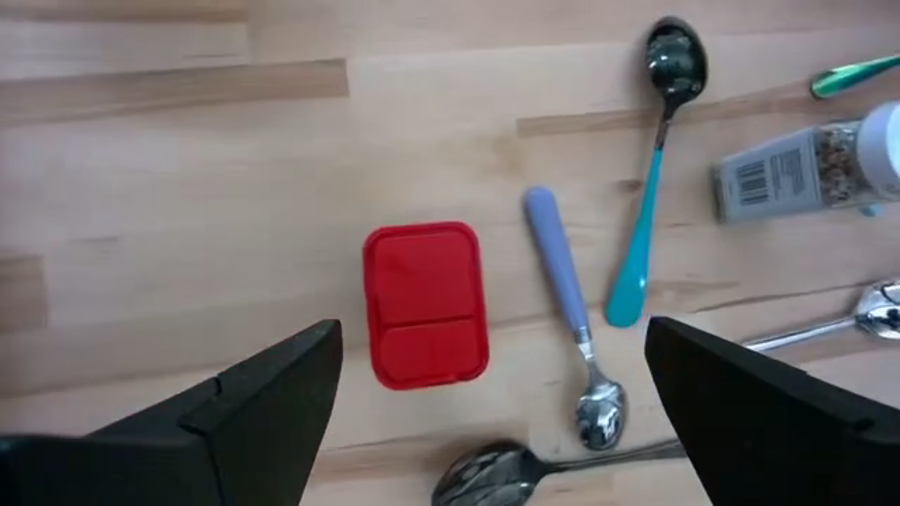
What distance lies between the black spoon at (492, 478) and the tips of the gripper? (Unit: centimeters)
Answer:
Distance is 16.5cm.
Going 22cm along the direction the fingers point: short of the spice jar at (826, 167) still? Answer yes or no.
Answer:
No
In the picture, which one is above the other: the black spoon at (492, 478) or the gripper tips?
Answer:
In the picture, the gripper tips are above the black spoon at (492, 478).
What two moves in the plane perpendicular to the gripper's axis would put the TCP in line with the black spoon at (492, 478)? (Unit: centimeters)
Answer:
Shift 1.0cm to the right and 13.8cm down.
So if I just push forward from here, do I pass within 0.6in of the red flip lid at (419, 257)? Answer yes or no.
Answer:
No
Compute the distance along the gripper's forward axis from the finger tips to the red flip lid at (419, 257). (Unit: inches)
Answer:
3.0in along the approach axis.
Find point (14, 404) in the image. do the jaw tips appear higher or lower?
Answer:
In the image, the jaw tips appear higher than point (14, 404).
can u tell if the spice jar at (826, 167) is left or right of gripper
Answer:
From what I can see, right.
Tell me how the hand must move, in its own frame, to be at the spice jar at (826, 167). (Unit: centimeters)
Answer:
It's 16.6cm to the right, 2.2cm up and 12.0cm forward.
